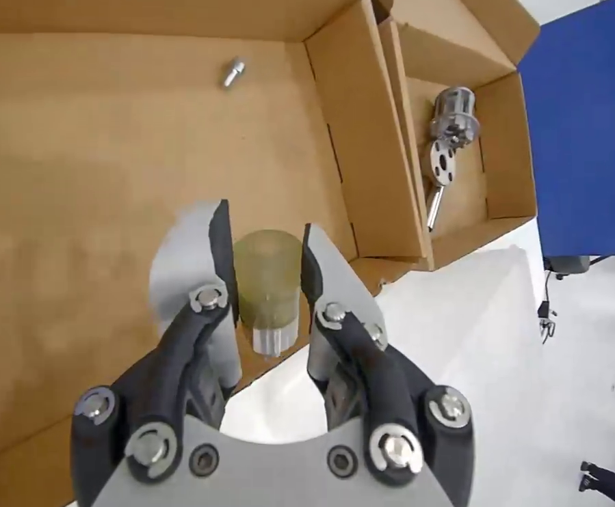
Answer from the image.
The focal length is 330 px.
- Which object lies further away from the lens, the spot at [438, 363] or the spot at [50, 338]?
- The spot at [438, 363].
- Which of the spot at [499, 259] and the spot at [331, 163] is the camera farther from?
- The spot at [499, 259].
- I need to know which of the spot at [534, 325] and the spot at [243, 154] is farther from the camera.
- The spot at [534, 325].
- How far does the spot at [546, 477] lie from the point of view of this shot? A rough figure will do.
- Around 273 cm.
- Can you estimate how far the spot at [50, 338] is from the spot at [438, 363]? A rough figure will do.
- Around 37 cm.
